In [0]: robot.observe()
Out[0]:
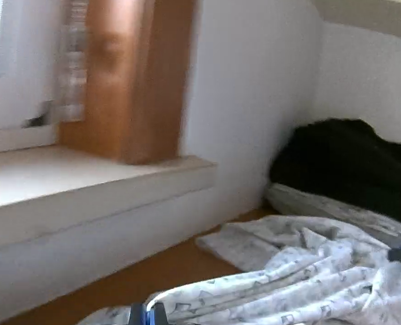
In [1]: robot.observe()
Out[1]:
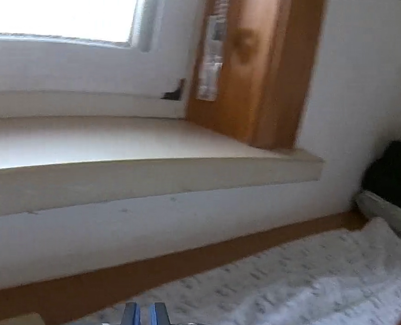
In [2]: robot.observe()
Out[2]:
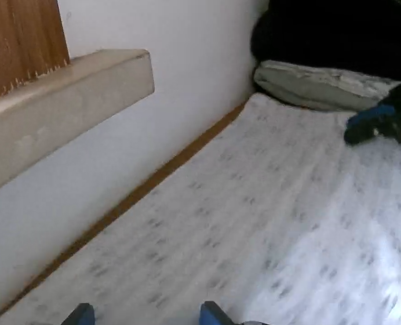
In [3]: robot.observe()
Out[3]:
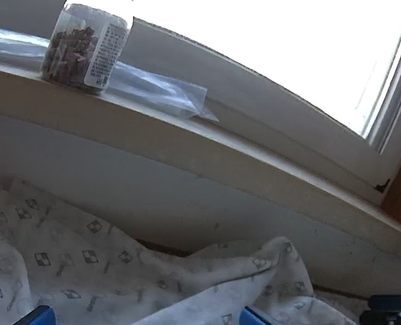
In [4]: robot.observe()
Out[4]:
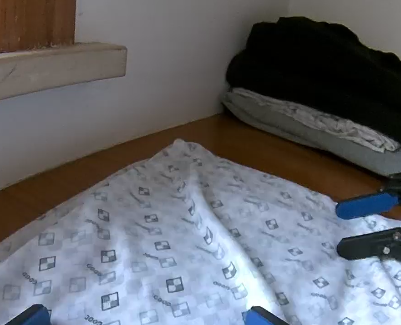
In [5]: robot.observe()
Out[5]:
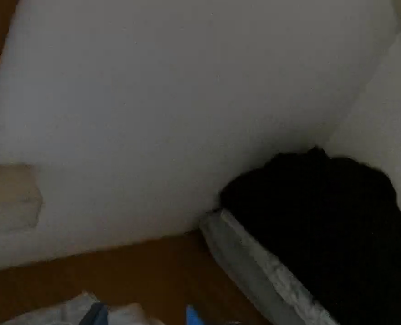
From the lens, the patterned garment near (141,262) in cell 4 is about 19cm away.
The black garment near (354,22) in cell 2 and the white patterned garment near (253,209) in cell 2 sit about 30cm from each other.
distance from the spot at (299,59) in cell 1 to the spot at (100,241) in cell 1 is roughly 27cm
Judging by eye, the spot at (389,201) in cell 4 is 27cm from the camera.
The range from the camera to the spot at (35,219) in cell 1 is 22cm.
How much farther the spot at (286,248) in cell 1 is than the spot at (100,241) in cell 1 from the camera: 12cm.
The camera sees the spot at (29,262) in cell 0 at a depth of 23cm.
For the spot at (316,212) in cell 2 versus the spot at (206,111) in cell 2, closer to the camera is the spot at (316,212) in cell 2.
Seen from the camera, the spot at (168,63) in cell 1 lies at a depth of 37cm.
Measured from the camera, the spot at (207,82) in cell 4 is 50cm away.
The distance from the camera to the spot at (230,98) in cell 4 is 54cm.
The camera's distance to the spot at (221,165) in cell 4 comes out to 33cm.
